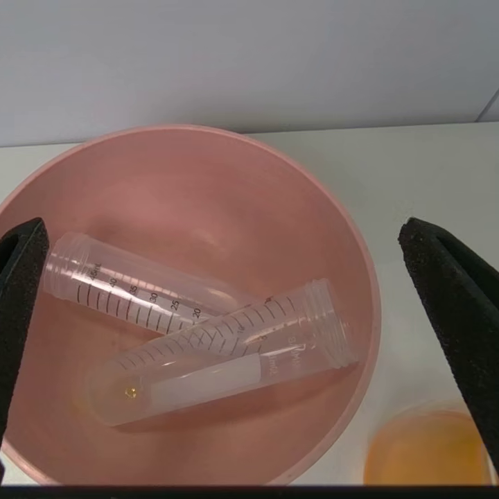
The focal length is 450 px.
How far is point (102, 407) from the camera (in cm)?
19.7
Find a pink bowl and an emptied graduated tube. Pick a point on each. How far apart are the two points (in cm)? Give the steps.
Pink bowl: pixel (181, 191), depth ≈ 22.0 cm
Emptied graduated tube: pixel (277, 342), depth ≈ 19.1 cm
Difference across the image ≈ 7.9 cm
Depth difference = 22.0 − 19.1 = 2.9 cm
Total distance = √(difference across the image² + depth difference²) = √(7.9² + 2.9²) = 8.4 cm
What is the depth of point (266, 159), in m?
0.191
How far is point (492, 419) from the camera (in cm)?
8.3
